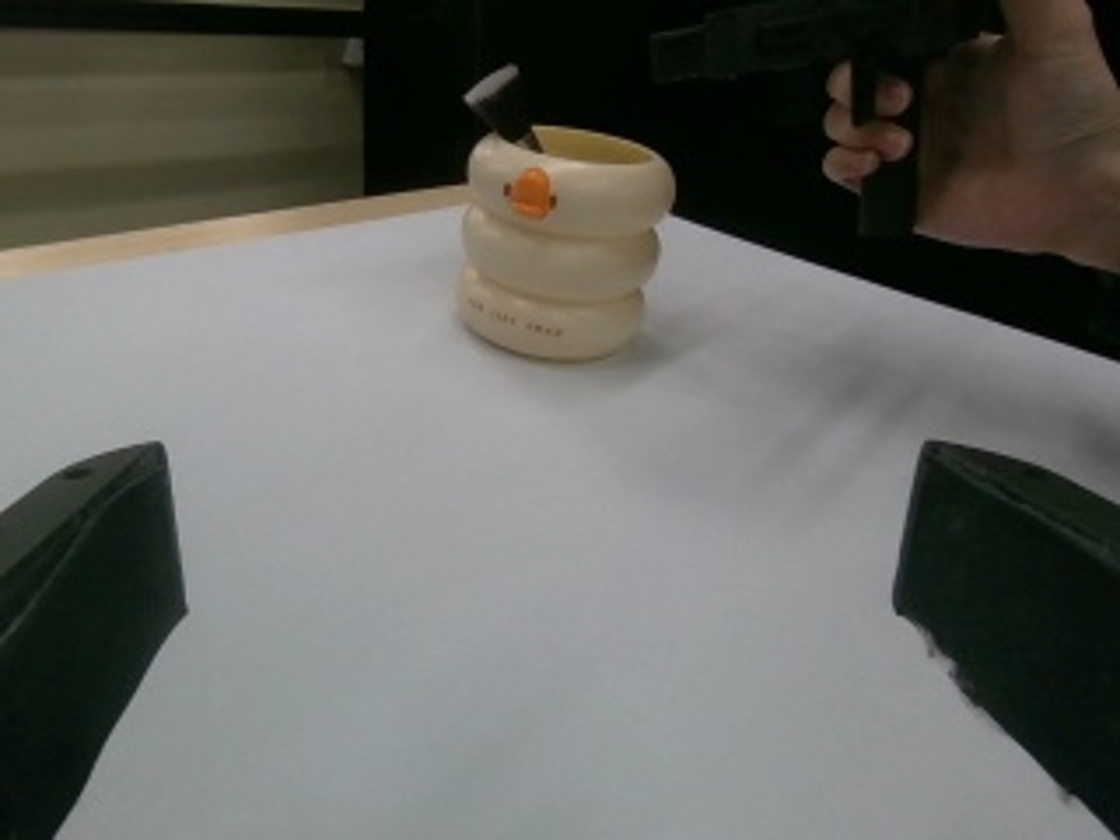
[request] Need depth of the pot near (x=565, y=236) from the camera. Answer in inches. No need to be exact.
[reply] 14
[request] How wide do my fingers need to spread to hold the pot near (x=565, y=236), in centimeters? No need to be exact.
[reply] 10
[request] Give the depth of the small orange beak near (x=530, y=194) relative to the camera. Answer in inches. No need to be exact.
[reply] 13
